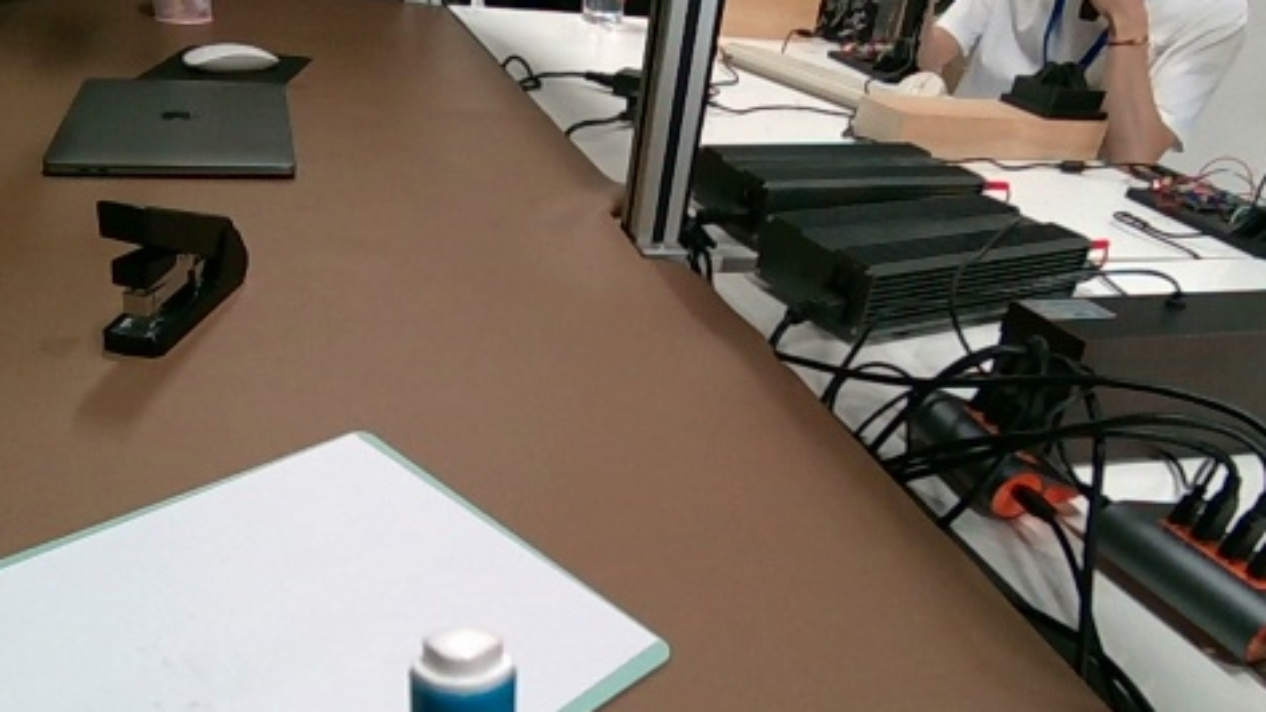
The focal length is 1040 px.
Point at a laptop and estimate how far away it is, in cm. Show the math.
Pixel: (159, 127)
Edges: (60, 127), (290, 127)
Size in pixels = 290 - 60 = 230 px
Real size ≈ 21.2 cm
Depth = focal length × real size / size in pixels = 1040 × 21.2 / 230 = 95.9 cm
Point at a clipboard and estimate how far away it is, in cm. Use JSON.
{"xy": [145, 694], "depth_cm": 38.4}
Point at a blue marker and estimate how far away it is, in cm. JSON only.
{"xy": [461, 675], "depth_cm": 14.5}
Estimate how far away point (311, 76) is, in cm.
127.9
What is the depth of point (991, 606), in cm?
48.3
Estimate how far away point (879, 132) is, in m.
1.29
